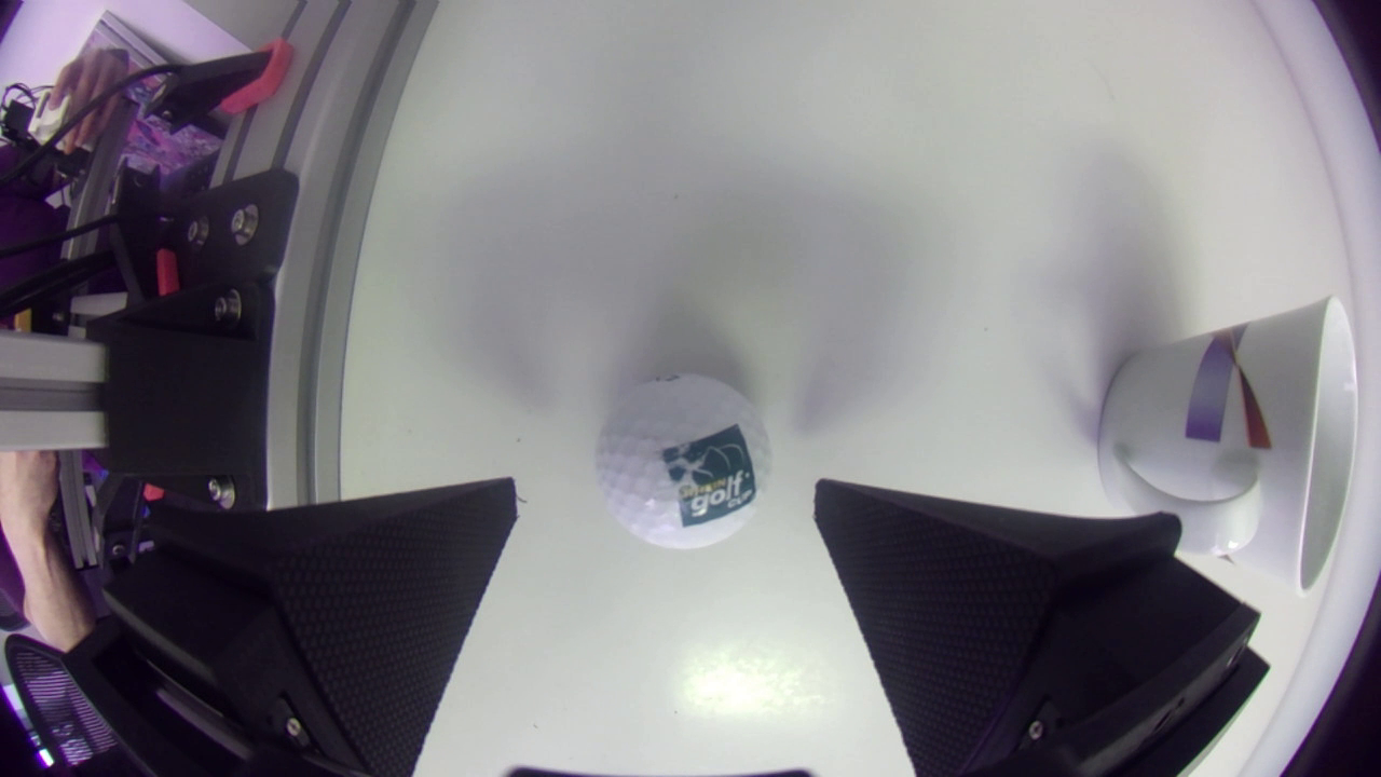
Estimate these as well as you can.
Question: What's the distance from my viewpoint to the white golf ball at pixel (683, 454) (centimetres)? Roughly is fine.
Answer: 10 cm

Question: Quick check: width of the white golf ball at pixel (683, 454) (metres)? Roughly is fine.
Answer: 0.04 m

